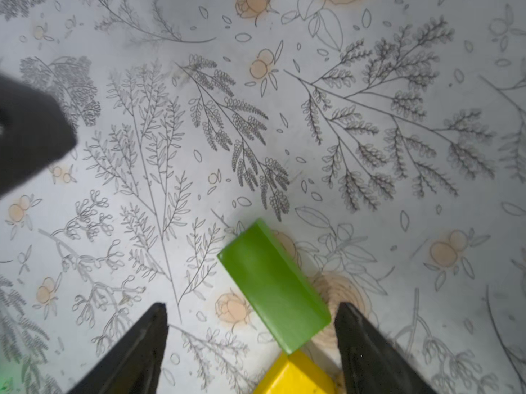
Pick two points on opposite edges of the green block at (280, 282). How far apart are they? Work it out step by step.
Physical size: about 3.0 cm
Opposite edges: (250, 304), (298, 269)
Size in pixels = sqrt((298 - 250)^2 + (304 - 269)^2) = 59 px
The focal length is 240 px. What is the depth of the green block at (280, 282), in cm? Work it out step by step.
Depth = focal length * physical size / size in pixels = 240 * 3.0 / 59 = 12.2 cm
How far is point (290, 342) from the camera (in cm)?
12.1
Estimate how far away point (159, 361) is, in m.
0.088
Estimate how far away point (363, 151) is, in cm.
13.4
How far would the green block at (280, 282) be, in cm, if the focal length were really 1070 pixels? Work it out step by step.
Depth = focal length * physical size / size in pixels = 1070 * 3.0 / 59 = 54.4 cm
